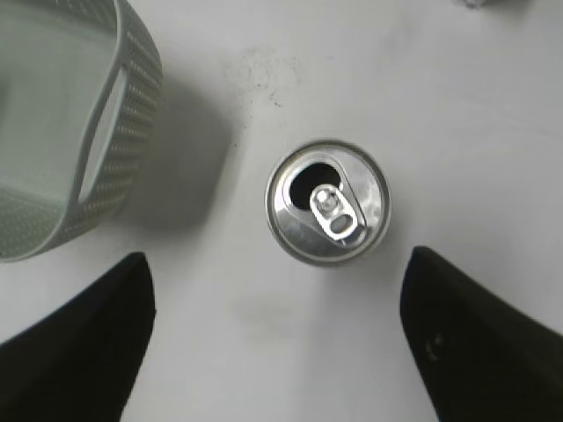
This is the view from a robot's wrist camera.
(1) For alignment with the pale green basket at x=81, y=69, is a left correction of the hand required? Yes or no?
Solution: Yes.
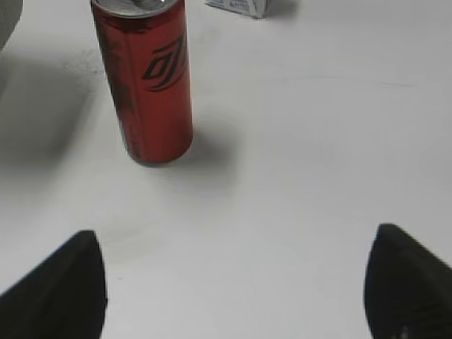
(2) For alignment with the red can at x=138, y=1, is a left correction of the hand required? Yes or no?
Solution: Yes.
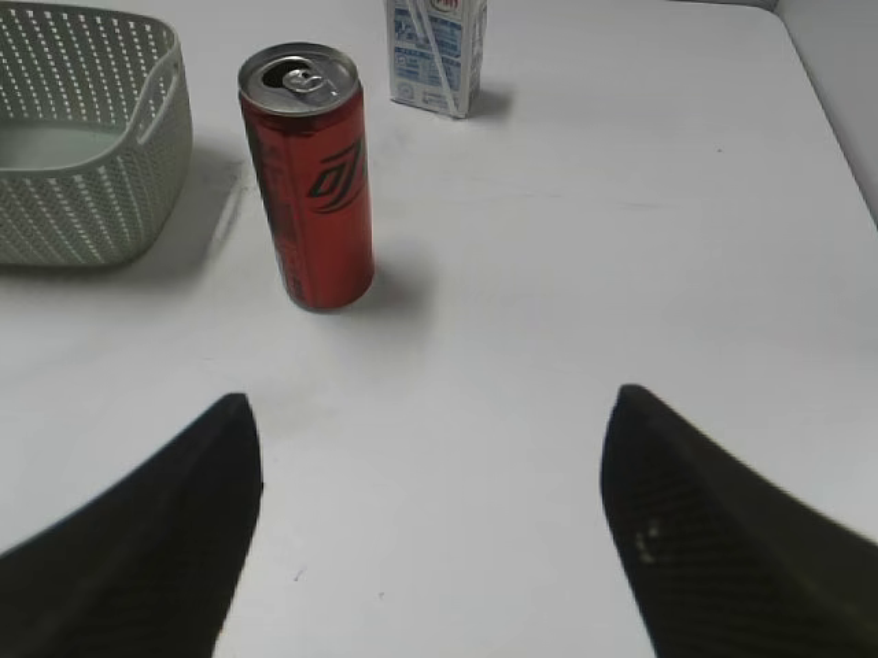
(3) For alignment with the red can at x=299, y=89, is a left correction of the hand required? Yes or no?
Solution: Yes.
